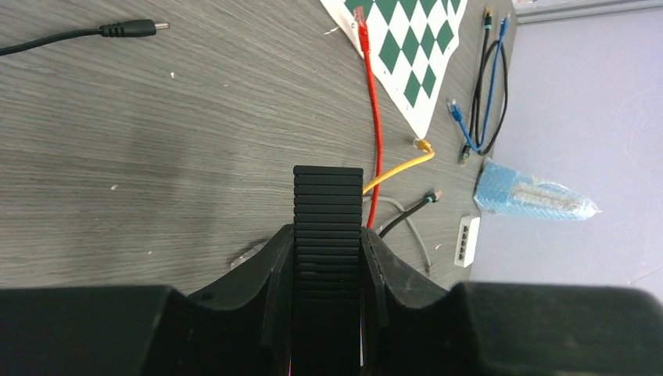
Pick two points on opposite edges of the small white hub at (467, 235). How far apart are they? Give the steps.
Actual span ≈ 11.0 cm
Edge pixels: (462, 266), (471, 215)
Span in the image = √((471 − 462)² + (266 − 215)²) = 52 px
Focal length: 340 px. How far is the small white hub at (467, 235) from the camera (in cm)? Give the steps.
Distance from the camera = focal length × actual span / span in the image = 340 × 11.0 / 52 = 71.9 cm
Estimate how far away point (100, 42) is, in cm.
16.8
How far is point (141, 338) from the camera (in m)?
0.03
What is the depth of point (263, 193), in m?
0.27
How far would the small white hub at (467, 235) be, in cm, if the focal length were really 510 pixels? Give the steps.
Distance from the camera = focal length × actual span / span in the image = 510 × 11.0 / 52 = 107.9 cm
